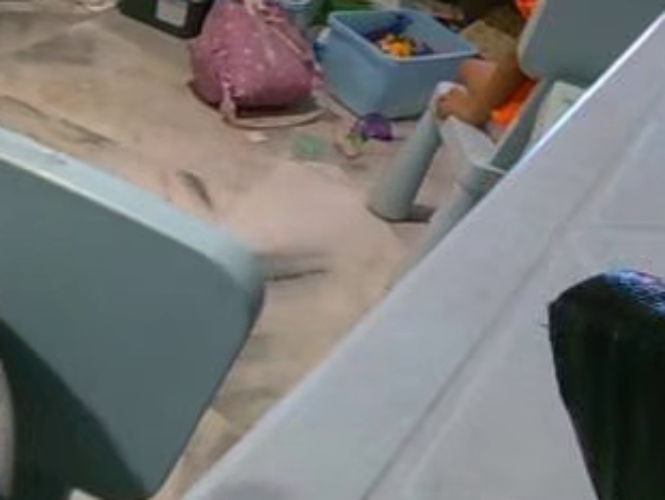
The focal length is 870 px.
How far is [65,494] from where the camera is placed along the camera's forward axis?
1.634 feet

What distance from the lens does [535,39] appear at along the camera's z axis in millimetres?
1215

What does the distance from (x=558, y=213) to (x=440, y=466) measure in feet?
0.438

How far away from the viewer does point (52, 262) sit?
43.9 centimetres

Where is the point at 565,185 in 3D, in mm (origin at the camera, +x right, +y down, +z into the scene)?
(81, -23, 323)

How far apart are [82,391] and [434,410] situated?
304 mm

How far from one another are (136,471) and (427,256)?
11.05 inches

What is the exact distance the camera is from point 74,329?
450mm

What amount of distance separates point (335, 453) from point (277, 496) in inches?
0.75

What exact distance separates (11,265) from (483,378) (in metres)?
0.305

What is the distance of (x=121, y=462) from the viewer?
0.474 m

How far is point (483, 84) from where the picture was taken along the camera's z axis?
4.684 ft

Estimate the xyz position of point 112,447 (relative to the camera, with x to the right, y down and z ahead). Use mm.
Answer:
(-123, 110, 472)

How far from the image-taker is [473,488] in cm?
19.3

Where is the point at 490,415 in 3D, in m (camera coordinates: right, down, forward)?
(0.036, 0.039, 0.213)

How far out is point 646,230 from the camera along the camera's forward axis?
0.315m

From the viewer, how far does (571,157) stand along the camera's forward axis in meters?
0.343
